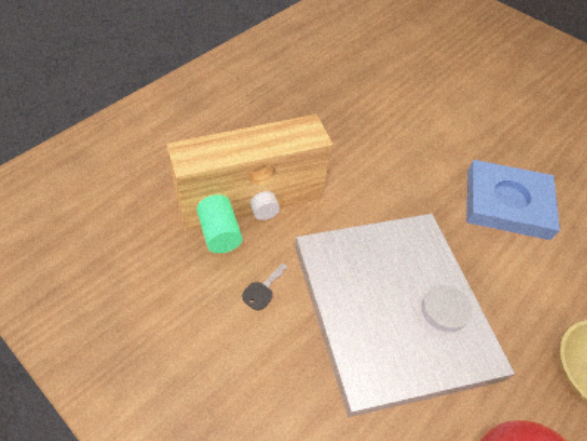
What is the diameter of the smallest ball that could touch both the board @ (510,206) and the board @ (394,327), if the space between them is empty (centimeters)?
3.9
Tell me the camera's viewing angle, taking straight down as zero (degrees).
37
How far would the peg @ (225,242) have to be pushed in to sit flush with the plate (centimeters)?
4.2
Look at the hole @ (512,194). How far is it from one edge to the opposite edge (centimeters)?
3.6
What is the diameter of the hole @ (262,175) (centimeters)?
2.6
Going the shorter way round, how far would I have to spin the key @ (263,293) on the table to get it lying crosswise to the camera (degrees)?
53
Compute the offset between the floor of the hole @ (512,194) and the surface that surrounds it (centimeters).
0.9
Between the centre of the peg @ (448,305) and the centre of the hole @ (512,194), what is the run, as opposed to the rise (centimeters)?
15.9
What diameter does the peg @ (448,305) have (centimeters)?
3.9
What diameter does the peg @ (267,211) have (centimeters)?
2.5
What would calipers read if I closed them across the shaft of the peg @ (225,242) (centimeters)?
3.2
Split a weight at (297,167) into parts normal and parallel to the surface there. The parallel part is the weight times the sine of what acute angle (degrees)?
90
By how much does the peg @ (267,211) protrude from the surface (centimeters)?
1.4
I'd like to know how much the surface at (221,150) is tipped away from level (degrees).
0
